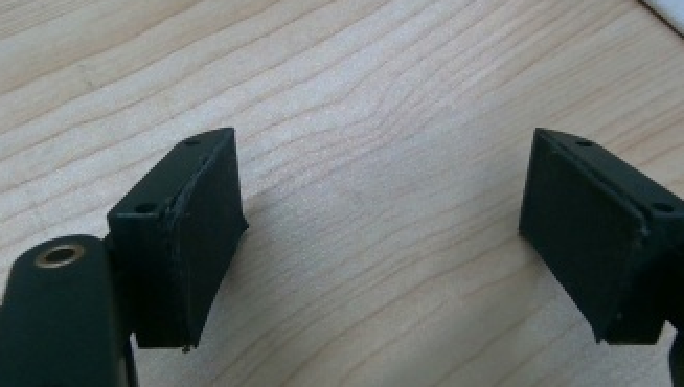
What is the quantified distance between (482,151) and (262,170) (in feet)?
0.180

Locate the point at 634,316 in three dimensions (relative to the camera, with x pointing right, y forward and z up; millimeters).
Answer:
(46, 70, -19)

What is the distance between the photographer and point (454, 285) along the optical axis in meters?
0.100

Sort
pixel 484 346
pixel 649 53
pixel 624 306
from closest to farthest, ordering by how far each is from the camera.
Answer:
1. pixel 624 306
2. pixel 484 346
3. pixel 649 53

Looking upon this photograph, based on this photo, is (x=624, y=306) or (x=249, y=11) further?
(x=249, y=11)

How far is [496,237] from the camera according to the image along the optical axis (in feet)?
0.340

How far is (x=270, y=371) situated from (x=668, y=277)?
0.073 m

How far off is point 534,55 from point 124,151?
4.44 inches

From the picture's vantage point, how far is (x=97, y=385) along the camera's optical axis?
5.0cm

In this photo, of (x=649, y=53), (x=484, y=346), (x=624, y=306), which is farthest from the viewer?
(x=649, y=53)

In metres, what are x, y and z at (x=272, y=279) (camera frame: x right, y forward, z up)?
(-0.015, 0.101, -0.019)

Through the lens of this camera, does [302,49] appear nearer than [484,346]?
No

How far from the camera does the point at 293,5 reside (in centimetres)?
13.3

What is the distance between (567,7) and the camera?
0.434 ft

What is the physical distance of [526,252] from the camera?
10.2cm

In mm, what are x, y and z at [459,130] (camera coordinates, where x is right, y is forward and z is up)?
(30, 115, 16)

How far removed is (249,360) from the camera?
9.4 centimetres

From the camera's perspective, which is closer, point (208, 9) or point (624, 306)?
point (624, 306)

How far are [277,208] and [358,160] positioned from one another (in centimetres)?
2.3

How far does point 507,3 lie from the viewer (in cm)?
13.3

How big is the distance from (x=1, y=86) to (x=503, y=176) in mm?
133

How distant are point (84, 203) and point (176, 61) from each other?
0.147ft

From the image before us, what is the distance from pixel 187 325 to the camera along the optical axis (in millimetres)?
76
